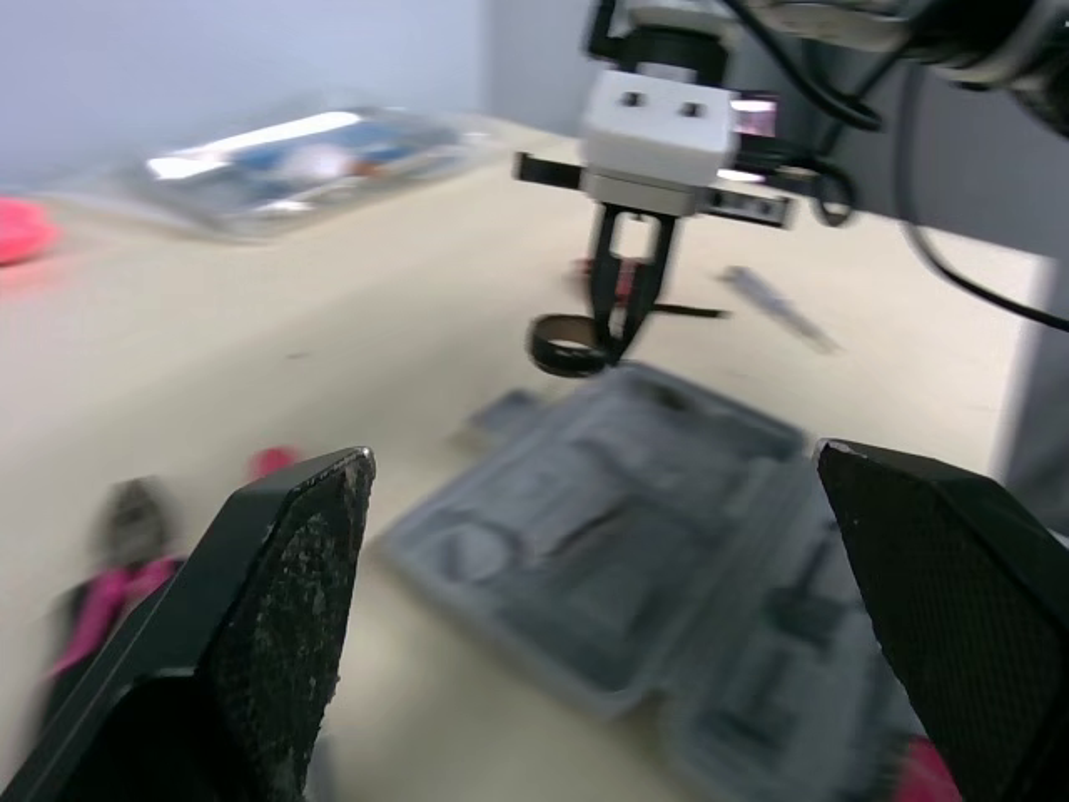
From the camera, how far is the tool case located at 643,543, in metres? Approx. 0.278 metres.
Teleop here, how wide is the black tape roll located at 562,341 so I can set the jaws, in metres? Approx. 0.033 metres.
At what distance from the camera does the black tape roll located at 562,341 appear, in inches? Approx. 12.5 inches.
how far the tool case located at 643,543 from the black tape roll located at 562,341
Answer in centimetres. Approx. 10.2 centimetres.
